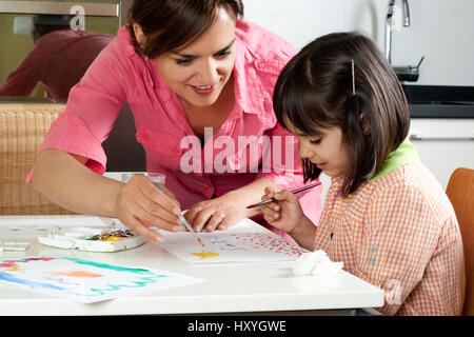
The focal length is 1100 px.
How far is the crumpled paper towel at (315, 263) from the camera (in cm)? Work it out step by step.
Edges: (293, 264), (343, 263)
Physical size: about 6.5 cm
Size in the image = sqrt((343 - 293)^2 + (264 - 263)^2) = 50 px
Depth = focal length * physical size / size in the image = 1100 * 6.5 / 50 = 143.0 cm
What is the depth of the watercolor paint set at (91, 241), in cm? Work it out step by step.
Edges: (37, 238), (144, 241)
Physical size: about 15.8 cm
Size in the image = sqrt((144 - 37)^2 + (241 - 238)^2) = 107 px
Depth = focal length * physical size / size in the image = 1100 * 15.8 / 107 = 162.4 cm
